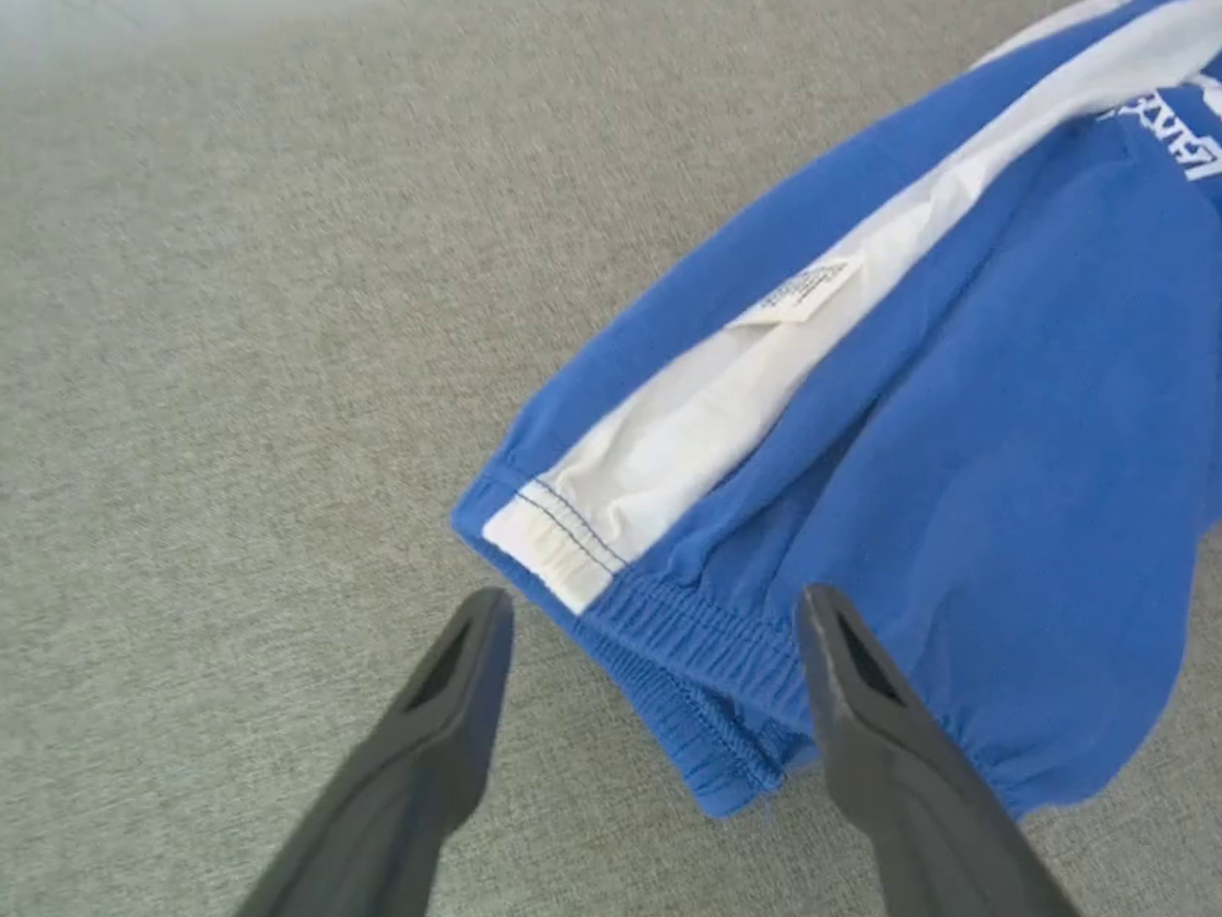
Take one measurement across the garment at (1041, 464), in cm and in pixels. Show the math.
Actual span ≈ 15.3 cm
Endpoints: (788, 179), (1186, 628)
Apparent span = √((1186 − 788)² + (628 − 179)²) = 600 px
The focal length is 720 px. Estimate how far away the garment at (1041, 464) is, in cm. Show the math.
Distance from the camera = focal length × actual span ÷ apparent span = 720 × 15.3 ÷ 600 = 18.4 cm
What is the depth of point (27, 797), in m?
0.156
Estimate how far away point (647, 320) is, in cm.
17.8
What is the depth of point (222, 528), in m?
0.177
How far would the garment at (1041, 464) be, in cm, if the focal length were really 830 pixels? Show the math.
Distance from the camera = focal length × actual span ÷ apparent span = 830 × 15.3 ÷ 600 = 21.2 cm
